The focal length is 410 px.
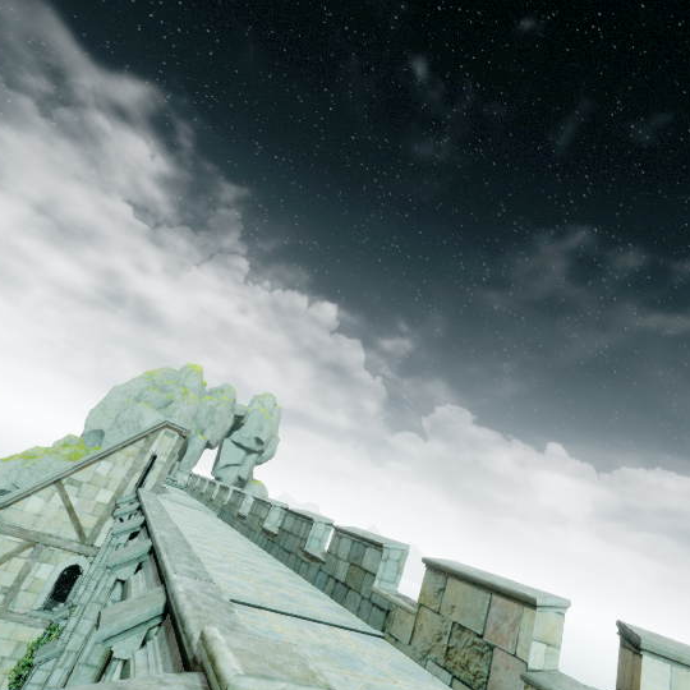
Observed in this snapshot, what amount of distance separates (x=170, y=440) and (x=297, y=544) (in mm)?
11281

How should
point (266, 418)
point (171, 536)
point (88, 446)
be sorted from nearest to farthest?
point (171, 536), point (88, 446), point (266, 418)

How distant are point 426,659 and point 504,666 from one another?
1.46 m

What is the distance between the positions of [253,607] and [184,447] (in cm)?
3751

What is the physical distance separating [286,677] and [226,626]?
174 cm

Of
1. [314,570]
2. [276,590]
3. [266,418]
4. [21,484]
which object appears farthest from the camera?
[266,418]

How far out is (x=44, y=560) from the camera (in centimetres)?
1686

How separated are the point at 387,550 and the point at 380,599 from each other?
92 centimetres

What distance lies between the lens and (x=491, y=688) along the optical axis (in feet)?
15.7

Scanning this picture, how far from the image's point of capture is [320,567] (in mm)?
9565

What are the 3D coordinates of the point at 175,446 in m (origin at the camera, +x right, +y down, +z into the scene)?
(-8.05, 5.11, 19.94)

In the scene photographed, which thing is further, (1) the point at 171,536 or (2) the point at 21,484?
(2) the point at 21,484

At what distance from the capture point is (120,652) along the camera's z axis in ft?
16.6

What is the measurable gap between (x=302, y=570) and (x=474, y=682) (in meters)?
6.06

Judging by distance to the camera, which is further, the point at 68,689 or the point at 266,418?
the point at 266,418

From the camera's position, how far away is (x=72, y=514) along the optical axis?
17.6m

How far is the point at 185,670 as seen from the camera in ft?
11.9

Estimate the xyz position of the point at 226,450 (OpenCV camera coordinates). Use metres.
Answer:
(-14.64, 13.82, 51.65)

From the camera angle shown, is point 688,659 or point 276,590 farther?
point 276,590

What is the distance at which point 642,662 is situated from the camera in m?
4.09

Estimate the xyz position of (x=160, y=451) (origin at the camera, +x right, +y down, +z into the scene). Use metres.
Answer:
(-8.64, 5.27, 19.63)

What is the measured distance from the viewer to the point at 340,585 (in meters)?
8.49

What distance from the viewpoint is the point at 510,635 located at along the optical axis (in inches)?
194
